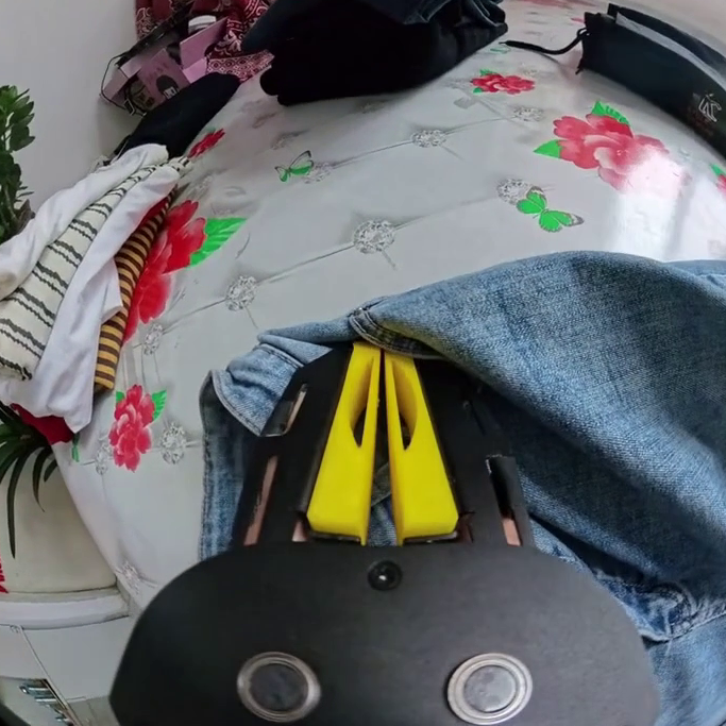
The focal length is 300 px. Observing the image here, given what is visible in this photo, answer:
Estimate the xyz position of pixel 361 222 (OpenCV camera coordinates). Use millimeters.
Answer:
(-2, -120, 240)

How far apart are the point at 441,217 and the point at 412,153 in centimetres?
10.1

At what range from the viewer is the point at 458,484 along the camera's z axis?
0.229 feet

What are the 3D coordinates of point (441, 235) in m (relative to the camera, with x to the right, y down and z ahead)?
(0.060, -0.098, 0.213)

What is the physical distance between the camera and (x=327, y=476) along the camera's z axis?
74 millimetres

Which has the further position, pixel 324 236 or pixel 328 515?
pixel 324 236

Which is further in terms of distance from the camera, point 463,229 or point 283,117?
point 283,117

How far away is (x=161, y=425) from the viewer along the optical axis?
0.239 m

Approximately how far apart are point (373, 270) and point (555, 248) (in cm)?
13.9

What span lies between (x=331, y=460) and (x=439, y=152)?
0.298 metres

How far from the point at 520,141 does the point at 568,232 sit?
0.129m

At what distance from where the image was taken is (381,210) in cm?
23.8

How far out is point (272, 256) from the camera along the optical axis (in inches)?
10.16

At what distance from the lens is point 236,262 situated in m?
0.271

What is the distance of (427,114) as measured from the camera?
27.3 cm

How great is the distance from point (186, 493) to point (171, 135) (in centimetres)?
64.1

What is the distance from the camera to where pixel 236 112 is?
45.7 cm

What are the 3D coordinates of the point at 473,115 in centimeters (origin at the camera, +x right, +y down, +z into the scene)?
(12.0, -28.1, 25.3)

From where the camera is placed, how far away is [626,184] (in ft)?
0.567

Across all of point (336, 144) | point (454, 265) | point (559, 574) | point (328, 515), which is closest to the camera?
point (559, 574)

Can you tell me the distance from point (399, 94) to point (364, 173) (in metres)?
0.190

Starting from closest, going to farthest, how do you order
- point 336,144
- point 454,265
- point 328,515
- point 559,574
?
point 559,574, point 328,515, point 454,265, point 336,144

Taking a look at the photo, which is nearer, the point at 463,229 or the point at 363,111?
the point at 463,229
